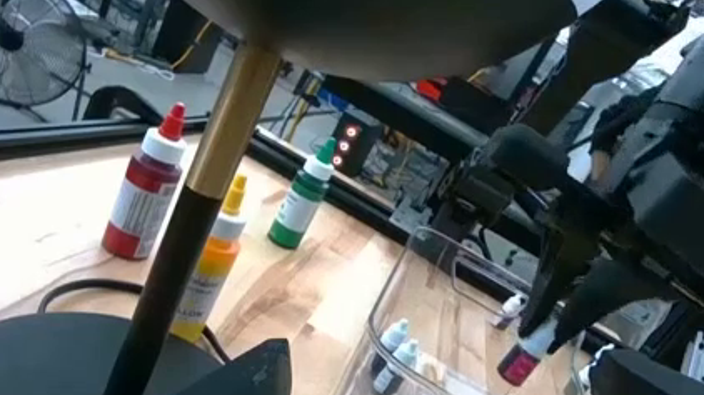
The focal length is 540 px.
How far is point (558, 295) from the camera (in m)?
0.334
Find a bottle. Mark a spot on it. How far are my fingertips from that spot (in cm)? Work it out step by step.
Where the fingertips would meet: pixel (448, 367), depth: about 11.0 cm
Bottle: pixel (154, 174), depth: about 39.1 cm
Ahead = object depth - fingertip depth = 39.1 - 11.0 = 28.1 cm
Right of the fingertips: about -18.8 cm
Down from the fingertips: about -9.1 cm
Straight-line distance = sqrt(ahead^2 + right^2 + down^2) = sqrt(28.1^2 + (-18.8)^2 + (-9.1)^2) = 35.0 cm
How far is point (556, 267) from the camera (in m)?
0.326
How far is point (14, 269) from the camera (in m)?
0.345
